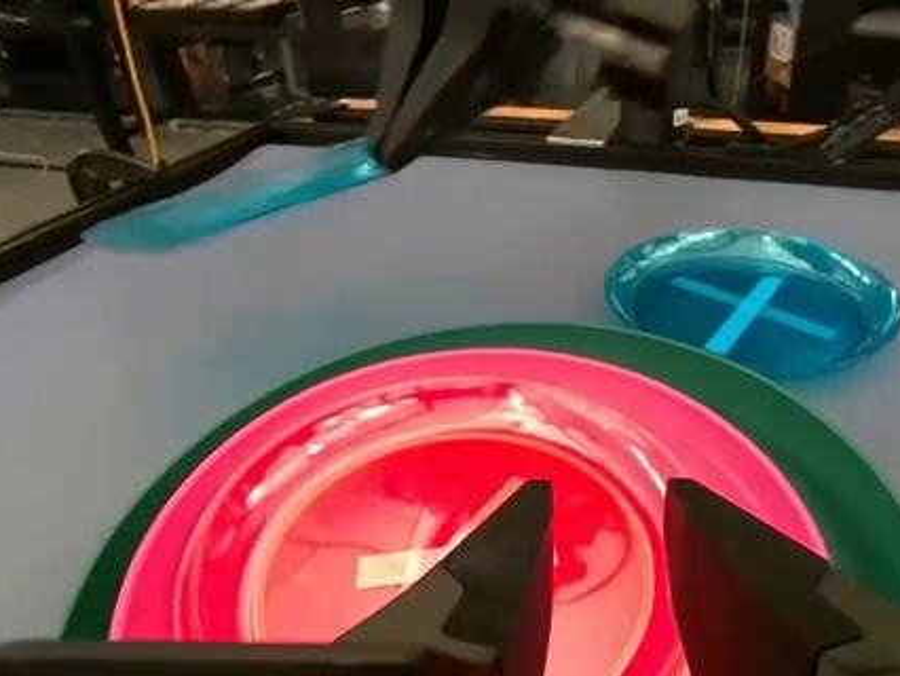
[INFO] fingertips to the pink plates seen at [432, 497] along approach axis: 4 in.
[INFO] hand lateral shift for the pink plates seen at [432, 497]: Left by 2 in.
